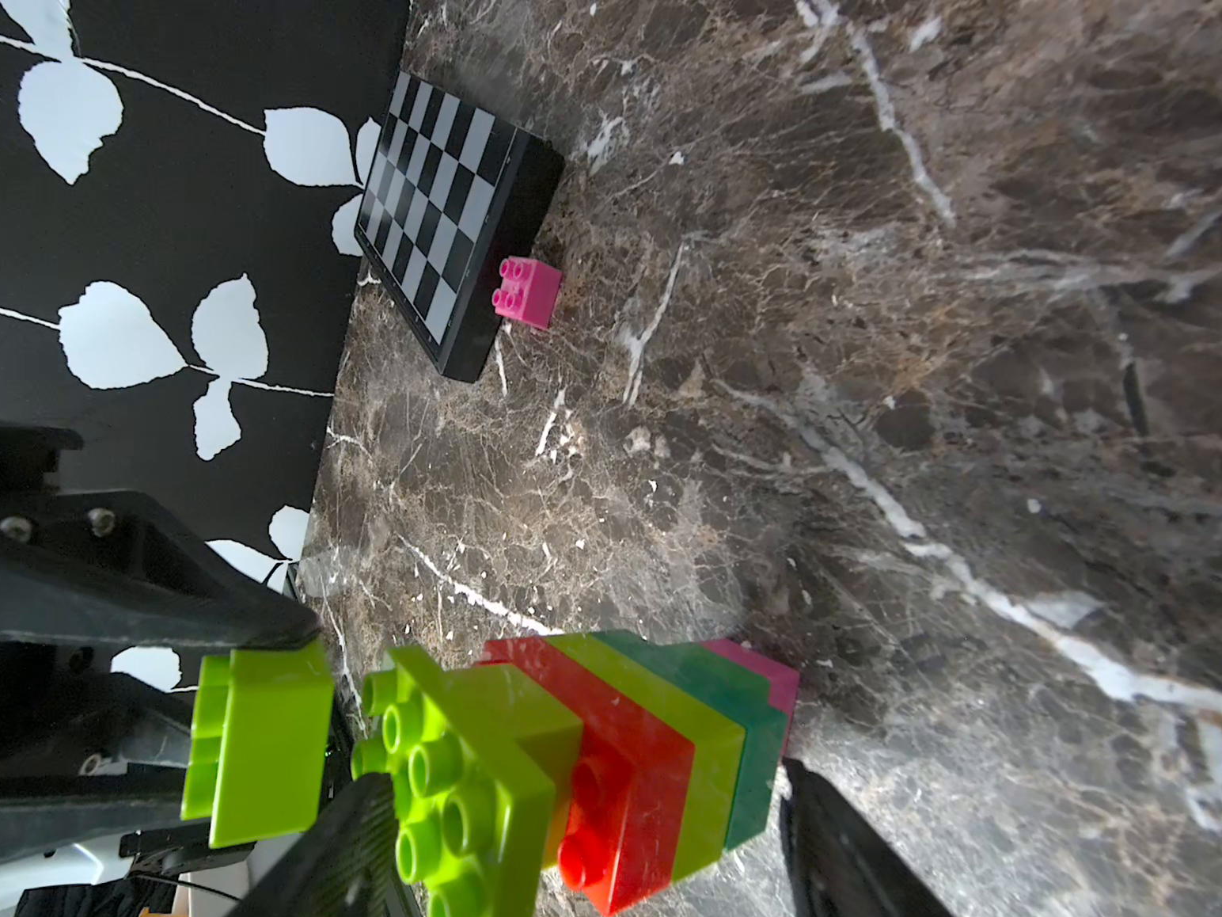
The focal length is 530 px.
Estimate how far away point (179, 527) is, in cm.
15.2
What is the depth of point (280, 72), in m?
0.540
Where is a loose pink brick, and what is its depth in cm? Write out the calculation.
Pixel: (528, 288)
Edge pixels: (500, 283), (557, 300)
Size in pixels = sqrt((557 - 500)**2 + (300 - 283)**2) = 59 px
Actual size ~ 3.6 cm
Depth = focal length * actual size / size in pixels = 530 * 3.6 / 59 = 32.3 cm
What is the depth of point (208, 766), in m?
0.112
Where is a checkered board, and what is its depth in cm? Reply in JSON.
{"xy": [455, 204], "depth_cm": 35.4}
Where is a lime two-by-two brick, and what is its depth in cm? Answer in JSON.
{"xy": [259, 741], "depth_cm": 11.0}
